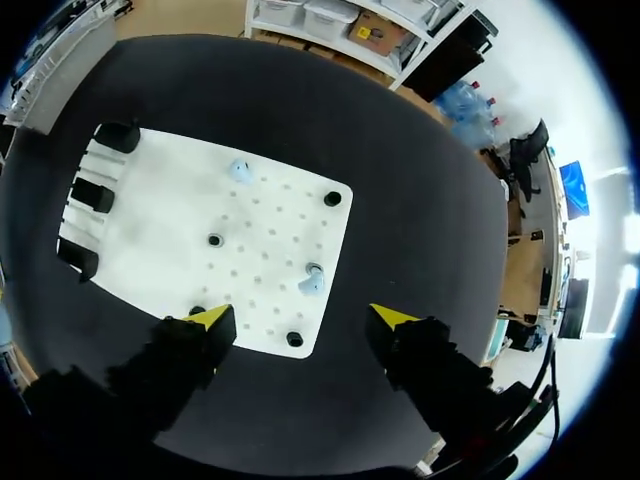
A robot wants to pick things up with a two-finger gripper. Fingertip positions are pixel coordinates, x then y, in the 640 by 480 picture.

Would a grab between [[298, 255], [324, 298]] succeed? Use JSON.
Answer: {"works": true}

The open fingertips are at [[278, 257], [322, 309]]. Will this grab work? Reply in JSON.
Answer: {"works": true}

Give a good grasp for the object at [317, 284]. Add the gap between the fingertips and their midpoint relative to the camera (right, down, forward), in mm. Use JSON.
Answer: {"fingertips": [[293, 263], [318, 298]], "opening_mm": 34, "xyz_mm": [-1, 37, 160]}

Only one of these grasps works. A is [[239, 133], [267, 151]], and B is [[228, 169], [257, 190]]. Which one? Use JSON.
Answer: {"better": "B", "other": "misses"}

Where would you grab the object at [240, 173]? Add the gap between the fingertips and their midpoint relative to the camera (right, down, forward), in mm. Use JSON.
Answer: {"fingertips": [[220, 181], [262, 177]], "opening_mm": 34, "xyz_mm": [-51, -42, 155]}

